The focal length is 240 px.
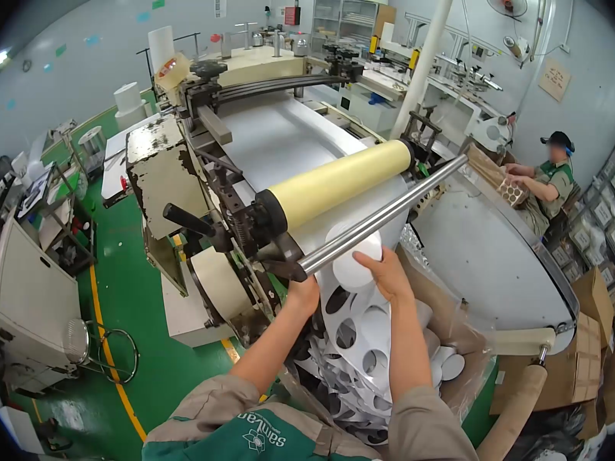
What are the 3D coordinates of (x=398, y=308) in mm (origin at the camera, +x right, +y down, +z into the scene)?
(155, 133, 366)

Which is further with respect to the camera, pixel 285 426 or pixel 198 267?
pixel 198 267

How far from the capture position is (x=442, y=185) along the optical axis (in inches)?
26.54

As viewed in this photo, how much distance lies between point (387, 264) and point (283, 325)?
0.209 meters

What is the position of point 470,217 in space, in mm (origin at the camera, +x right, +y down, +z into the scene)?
(526, -43, 635)

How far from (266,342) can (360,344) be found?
13.76 inches

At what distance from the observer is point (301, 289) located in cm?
38.1

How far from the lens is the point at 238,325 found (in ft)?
1.932

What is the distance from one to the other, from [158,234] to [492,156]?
2.112m

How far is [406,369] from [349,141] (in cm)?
59.3

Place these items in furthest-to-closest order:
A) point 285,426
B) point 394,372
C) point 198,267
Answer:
point 198,267 → point 394,372 → point 285,426

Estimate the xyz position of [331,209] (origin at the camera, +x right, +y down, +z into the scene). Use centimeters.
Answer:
(4.7, -4.0, 45.5)

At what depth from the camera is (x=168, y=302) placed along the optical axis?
1008 mm

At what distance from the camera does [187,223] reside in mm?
319

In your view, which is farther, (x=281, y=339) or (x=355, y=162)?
(x=355, y=162)

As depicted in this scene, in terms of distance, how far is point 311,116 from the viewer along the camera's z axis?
70.3 centimetres

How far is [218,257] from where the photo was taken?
426mm

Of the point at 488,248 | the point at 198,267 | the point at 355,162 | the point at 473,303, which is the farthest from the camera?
the point at 473,303

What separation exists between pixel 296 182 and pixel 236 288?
8.66 inches

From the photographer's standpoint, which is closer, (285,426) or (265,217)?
(285,426)

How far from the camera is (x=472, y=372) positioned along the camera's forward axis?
54.9 cm

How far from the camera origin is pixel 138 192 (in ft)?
1.425

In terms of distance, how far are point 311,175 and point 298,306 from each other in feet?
0.770
